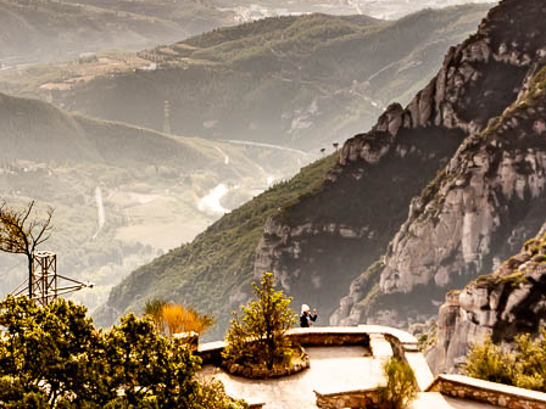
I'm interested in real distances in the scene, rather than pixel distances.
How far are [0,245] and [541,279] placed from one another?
6496 cm

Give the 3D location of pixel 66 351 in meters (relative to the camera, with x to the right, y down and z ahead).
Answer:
(-4.08, 2.91, 18.20)

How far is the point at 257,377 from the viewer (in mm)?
25930

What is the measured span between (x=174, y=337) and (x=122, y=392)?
12.8ft

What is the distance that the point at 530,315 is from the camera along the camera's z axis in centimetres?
7886

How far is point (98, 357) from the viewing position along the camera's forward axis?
1831cm

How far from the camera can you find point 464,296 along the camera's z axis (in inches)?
3245

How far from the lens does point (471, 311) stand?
81.5m

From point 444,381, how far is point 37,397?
12.9m

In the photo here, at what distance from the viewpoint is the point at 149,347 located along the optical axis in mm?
19078

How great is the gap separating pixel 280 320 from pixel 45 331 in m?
9.61

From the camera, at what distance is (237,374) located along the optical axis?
85.3 feet

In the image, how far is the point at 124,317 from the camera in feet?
63.7

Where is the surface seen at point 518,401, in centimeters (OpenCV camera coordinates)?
(625, 514, 2568)

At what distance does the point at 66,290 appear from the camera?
2319 cm

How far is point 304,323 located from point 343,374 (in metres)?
4.70

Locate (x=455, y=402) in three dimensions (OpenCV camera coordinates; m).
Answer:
(4.72, 5.28, 25.94)
